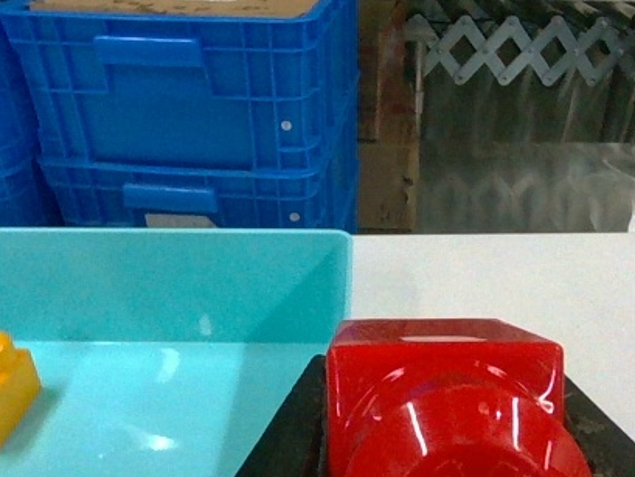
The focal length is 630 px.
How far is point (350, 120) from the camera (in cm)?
91.6
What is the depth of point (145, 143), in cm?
65.9
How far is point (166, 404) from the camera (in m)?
0.431
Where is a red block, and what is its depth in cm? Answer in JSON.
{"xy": [444, 462], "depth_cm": 6.4}
